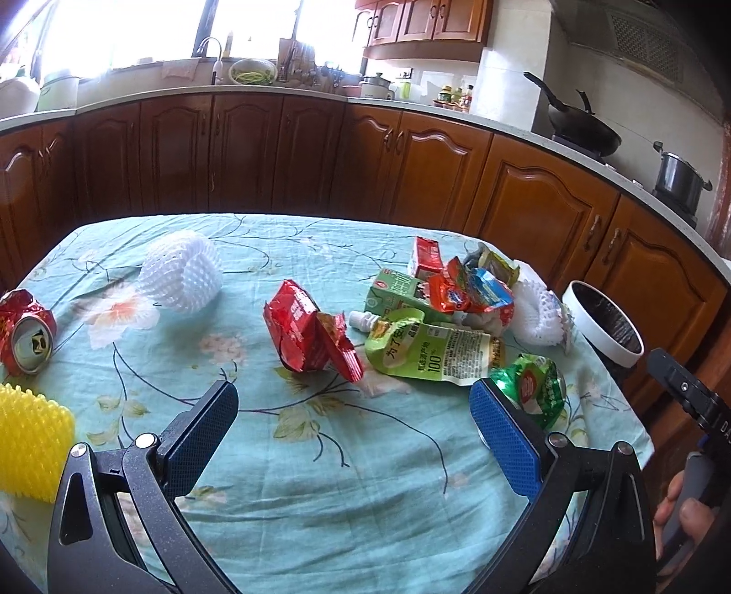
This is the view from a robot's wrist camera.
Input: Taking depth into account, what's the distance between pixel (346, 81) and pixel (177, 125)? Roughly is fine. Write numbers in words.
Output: One thousand one hundred twenty-five millimetres
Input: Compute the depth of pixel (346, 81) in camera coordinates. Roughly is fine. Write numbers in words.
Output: One thousand four hundred forty millimetres
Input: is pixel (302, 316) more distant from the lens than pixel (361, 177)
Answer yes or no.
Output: No
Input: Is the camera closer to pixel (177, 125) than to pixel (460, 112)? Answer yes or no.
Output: No
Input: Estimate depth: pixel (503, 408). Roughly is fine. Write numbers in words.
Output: Eighty-four millimetres
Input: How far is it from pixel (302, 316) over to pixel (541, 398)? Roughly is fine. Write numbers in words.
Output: One hundred ninety-six millimetres
